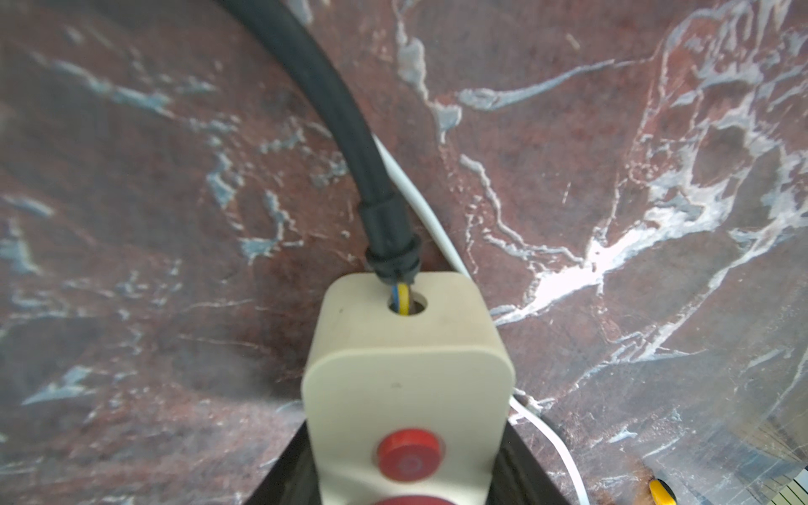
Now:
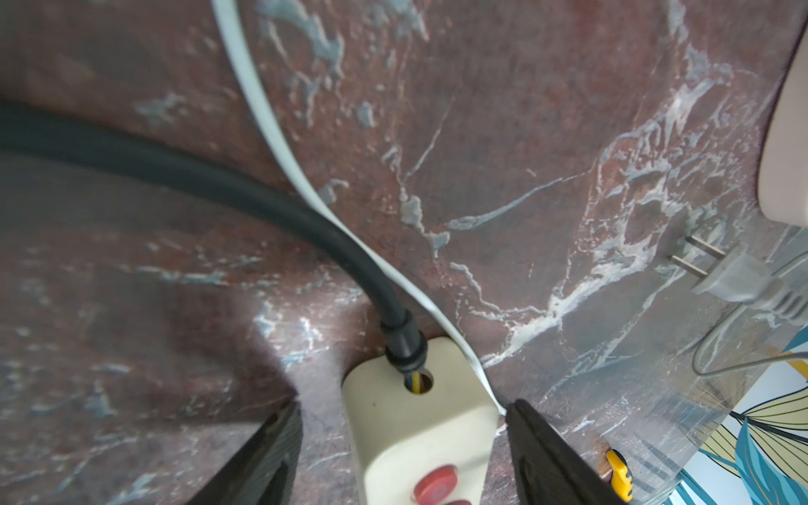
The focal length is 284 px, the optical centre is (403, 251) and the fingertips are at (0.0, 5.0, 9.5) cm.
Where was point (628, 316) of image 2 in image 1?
[688, 294]
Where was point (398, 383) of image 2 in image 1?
[380, 299]
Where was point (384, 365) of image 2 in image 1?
[372, 280]
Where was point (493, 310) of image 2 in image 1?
[514, 241]
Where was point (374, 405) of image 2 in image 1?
[341, 312]
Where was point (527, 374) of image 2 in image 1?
[554, 346]
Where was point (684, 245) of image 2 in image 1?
[770, 207]
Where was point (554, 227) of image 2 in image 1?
[600, 135]
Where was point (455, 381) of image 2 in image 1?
[456, 315]
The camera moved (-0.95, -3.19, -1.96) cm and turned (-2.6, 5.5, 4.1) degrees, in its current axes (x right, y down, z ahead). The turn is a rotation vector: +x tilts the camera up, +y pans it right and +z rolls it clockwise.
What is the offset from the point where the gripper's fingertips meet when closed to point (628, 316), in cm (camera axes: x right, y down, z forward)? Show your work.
Match in image 1: (688, 294)
Lens distortion: small
Without the rotation = (688, 294) rotated by (2.6, -5.5, -4.1) degrees = (639, 260)
Parallax in y = 260 − 316 = -56 px
Pixels from centre = 260 − 251 = 9 px
Depth = (focal length × move down − pixels from centre × move ahead) ÷ parallax = (284 × (-3.19) − 9 × (-1.96)) ÷ (-56) = (-905.96 − (-17.64)) ÷ (-56) = -888.32 ÷ (-56) = 15.9 cm
Right of the camera ≈ 12.7 cm
Down from the camera ≈ 3.4 cm
From the fingertips = (right, down, depth) − fingertips = (12.7, 3.4, 15.9) − (0.0, 5.0, 9.5) = (12.7, -1.6, 6.4) cm
If I closed now, would that point be between the fingertips? no
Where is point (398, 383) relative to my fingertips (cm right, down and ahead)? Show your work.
Match in image 1: (380, 299)
Lens distortion: small
Without the rotation = (380, 299) rotated by (2.6, -5.5, -4.1) degrees = (356, 289)
Parallax in y = 289 − 383 = -94 px
Pixels from centre = 289 − 251 = 38 px
Depth = (focal length × move down − pixels from centre × move ahead) ÷ parallax = (284 × (-3.19) − 38 × (-1.96)) ÷ (-94) = (-905.96 − (-74.48)) ÷ (-94) = -831.48 ÷ (-94) = 8.8 cm
Right of the camera ≈ -0.2 cm
Down from the camera ≈ 3.9 cm
From the fingertips = (right, down, depth) − fingertips = (-0.2, 3.9, 8.8) − (0.0, 5.0, 9.5) = (-0.2, -1.1, -0.7) cm
If I closed now, would that point be between the fingertips? maybe
